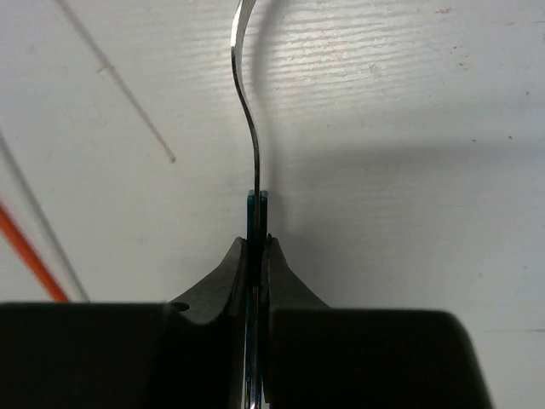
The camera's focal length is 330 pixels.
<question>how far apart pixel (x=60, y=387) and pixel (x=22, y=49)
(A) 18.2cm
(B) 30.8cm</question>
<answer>(A) 18.2cm</answer>
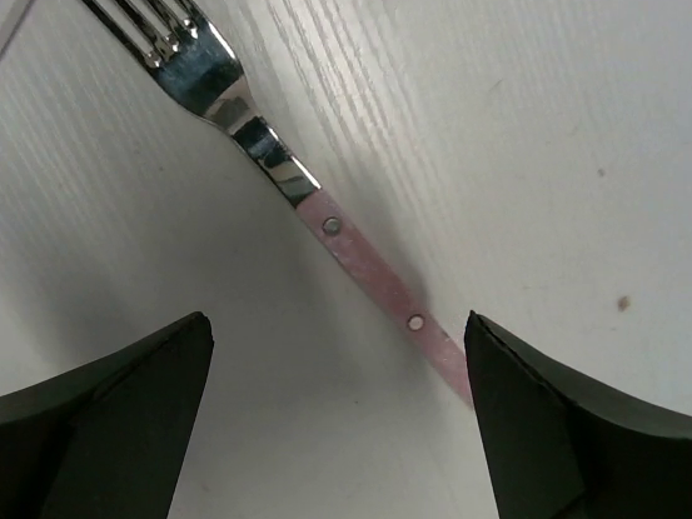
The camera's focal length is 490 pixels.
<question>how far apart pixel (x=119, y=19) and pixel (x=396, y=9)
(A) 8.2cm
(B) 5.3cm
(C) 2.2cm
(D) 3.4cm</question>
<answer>(A) 8.2cm</answer>
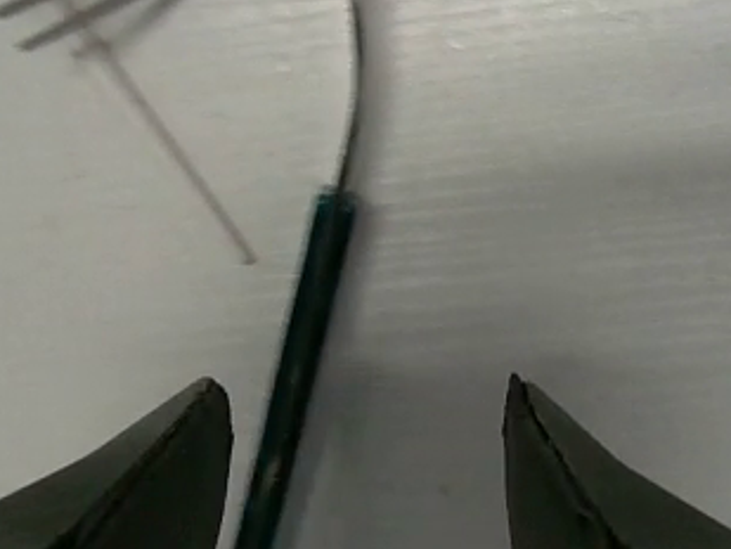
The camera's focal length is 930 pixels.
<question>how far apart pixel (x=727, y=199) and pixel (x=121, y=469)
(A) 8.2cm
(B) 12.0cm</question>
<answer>(B) 12.0cm</answer>
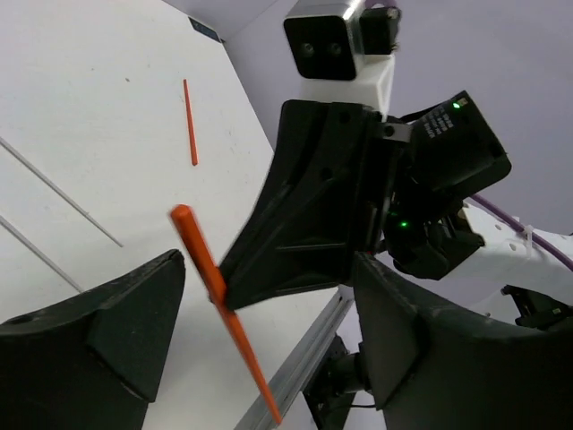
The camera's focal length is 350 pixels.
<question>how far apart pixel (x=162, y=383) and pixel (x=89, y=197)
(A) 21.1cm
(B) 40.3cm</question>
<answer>(A) 21.1cm</answer>
